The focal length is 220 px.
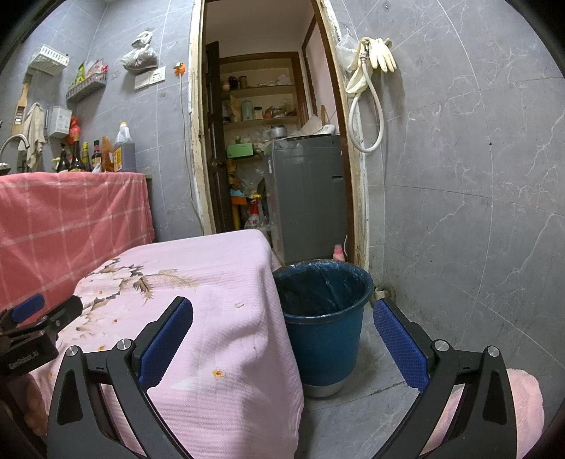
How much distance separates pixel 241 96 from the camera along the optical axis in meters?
1.934

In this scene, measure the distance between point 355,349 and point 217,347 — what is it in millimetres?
407

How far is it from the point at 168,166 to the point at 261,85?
5.345ft

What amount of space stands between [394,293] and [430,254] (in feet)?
1.137

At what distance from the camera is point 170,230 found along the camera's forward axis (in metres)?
0.890

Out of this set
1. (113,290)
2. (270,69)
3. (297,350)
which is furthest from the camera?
(270,69)

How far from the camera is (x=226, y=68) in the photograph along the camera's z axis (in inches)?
70.03

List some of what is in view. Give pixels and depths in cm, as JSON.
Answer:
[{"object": "blue bucket", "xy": [323, 339], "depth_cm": 40.3}, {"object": "small pale scrap", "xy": [239, 304], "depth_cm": 29.0}]

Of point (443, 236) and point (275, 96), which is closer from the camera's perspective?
point (443, 236)

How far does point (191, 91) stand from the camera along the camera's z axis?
760mm

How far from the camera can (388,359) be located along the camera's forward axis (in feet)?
2.037

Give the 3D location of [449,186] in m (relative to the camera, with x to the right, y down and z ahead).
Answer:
(0.530, -0.154, 0.517)

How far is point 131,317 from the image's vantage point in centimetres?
22.6

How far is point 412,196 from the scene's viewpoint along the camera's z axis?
28.53 inches

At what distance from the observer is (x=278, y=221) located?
4.595 feet

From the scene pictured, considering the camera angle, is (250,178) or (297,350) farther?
(250,178)

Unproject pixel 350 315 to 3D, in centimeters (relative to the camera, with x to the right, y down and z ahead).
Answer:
(14.0, 15.9, 39.5)

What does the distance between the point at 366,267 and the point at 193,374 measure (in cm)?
101.8
